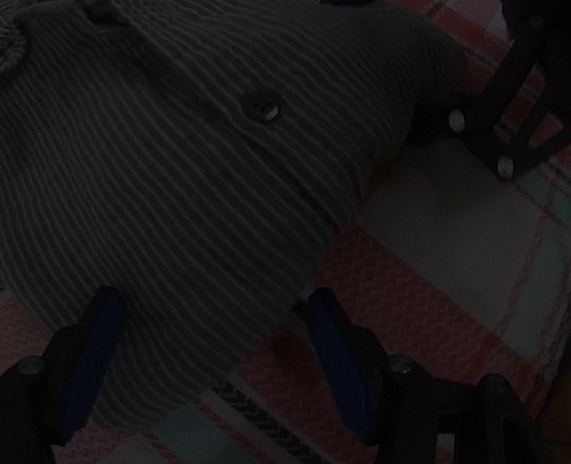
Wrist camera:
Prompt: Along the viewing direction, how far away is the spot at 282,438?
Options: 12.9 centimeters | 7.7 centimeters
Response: 12.9 centimeters

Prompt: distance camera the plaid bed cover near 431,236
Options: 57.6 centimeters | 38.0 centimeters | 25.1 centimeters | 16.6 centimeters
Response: 16.6 centimeters

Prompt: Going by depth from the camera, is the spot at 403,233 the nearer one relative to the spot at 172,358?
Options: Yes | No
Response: No

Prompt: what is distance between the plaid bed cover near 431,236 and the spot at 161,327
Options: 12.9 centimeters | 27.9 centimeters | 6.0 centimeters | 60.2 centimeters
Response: 12.9 centimeters

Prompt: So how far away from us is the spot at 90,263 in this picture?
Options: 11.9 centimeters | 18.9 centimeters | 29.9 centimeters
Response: 11.9 centimeters

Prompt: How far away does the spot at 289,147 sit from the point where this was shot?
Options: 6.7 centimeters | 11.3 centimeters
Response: 11.3 centimeters

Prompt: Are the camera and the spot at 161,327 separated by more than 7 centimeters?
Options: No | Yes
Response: Yes

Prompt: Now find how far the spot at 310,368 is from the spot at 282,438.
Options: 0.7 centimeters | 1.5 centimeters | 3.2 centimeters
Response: 3.2 centimeters

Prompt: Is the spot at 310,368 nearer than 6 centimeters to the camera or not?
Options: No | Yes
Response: No

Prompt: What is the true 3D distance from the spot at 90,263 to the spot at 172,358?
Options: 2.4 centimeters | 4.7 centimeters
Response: 4.7 centimeters

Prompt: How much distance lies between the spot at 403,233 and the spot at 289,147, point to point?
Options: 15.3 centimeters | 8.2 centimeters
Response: 8.2 centimeters

